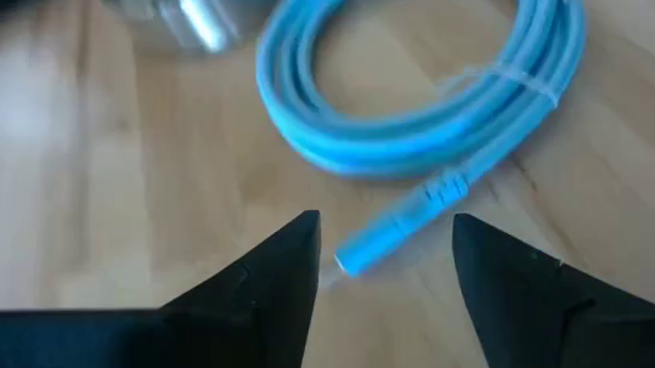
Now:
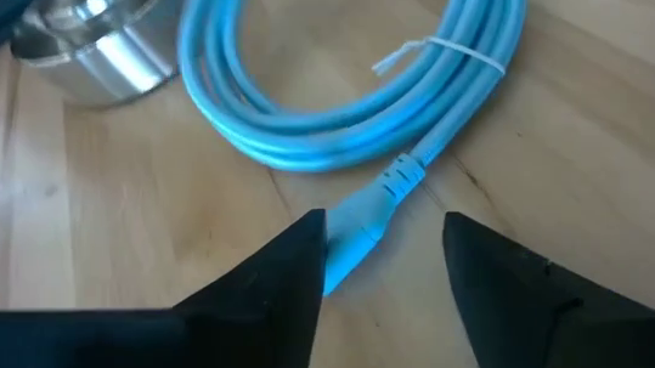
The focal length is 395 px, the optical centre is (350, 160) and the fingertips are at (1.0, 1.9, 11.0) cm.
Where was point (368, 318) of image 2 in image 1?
[395, 299]
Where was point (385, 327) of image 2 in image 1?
[410, 308]
